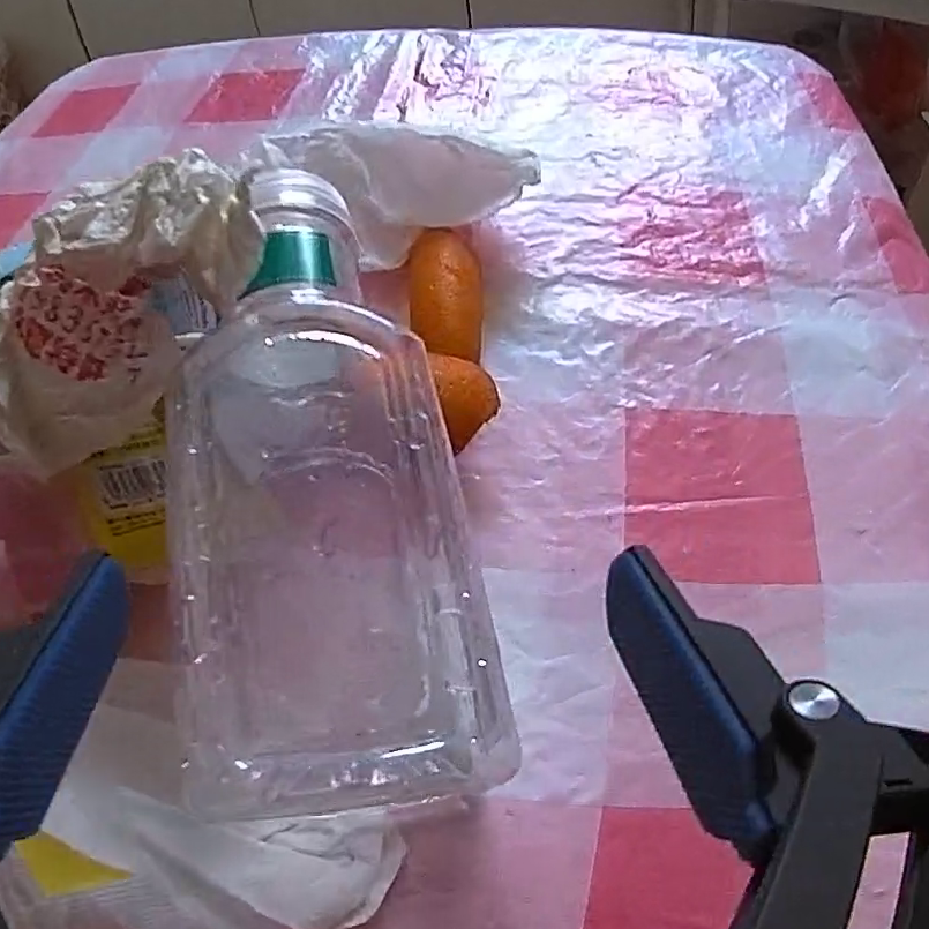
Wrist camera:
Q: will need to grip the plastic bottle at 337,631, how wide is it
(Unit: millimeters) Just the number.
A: 52
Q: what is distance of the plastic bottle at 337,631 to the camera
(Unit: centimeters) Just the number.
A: 10.7
